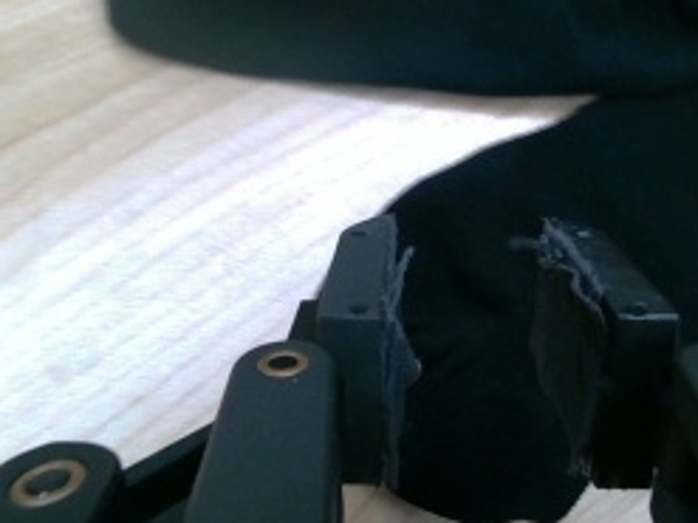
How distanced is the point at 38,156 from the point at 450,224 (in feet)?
0.301

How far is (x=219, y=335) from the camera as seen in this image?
0.434 ft

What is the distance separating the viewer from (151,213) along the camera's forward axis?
13.8 cm

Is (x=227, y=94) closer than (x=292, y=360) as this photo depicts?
No

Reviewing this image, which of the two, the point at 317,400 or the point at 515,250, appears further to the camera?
the point at 515,250

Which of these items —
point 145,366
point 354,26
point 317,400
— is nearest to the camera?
point 317,400

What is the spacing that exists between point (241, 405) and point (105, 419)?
73mm

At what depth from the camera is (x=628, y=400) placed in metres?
0.072

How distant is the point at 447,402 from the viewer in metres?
0.131

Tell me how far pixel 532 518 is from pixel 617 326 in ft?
0.243

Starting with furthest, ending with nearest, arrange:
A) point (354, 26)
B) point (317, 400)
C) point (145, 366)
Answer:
point (354, 26) → point (145, 366) → point (317, 400)

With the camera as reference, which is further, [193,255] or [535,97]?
[535,97]

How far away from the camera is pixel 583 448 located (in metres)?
0.076

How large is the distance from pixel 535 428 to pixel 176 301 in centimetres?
8.2

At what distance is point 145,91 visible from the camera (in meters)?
0.146

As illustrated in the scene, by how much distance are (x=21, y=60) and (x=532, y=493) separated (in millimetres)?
148

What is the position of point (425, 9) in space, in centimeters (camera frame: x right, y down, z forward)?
(2.0, -6.5, 15.8)

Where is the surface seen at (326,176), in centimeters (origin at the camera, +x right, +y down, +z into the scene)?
(-0.5, -2.0, 14.5)

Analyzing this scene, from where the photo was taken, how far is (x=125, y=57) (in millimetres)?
148

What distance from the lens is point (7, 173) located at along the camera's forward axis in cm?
13.7

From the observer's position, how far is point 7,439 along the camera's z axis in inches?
4.82

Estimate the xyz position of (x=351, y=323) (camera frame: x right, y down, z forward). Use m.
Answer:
(0.000, 0.007, 0.071)

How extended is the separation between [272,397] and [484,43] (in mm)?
125
